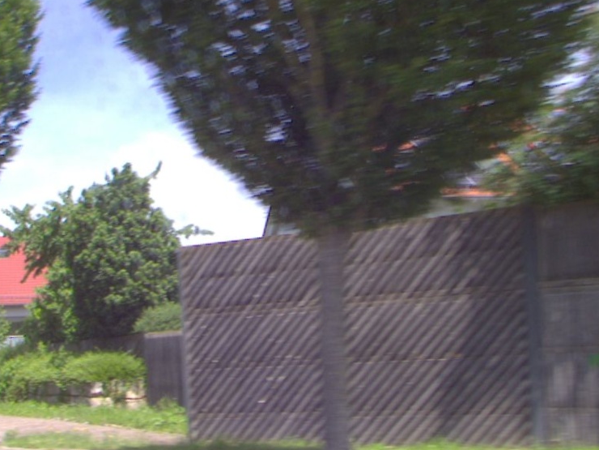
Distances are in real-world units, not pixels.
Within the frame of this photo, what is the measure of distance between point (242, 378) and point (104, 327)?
11.7 meters

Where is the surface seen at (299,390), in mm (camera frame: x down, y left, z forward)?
(2201, -6, 10914)

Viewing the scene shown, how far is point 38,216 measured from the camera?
91.2 ft

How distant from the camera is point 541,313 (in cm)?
985

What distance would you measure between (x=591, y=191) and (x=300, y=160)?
4633 millimetres

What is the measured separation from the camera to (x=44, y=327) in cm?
2830

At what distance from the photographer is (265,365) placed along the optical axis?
11.2 meters

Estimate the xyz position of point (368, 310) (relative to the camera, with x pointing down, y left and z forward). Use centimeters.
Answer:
(111, -92, 1068)

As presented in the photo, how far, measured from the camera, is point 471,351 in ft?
33.3

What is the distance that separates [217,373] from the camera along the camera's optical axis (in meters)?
11.4

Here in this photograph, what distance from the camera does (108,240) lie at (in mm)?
21431

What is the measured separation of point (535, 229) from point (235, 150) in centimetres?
508

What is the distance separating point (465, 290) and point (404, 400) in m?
1.60

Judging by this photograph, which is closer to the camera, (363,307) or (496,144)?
(496,144)

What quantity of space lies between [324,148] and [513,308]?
4.85m

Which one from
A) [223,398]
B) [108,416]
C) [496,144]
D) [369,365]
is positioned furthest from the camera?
[108,416]

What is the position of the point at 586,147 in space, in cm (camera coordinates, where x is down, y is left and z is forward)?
(-82, -331, 967)

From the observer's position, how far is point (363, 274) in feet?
35.3

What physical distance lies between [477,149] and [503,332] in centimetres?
450

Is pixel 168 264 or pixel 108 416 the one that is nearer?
pixel 108 416

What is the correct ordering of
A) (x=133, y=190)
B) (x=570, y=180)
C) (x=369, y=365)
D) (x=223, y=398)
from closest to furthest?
(x=570, y=180), (x=369, y=365), (x=223, y=398), (x=133, y=190)

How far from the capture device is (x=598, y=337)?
9.61 meters
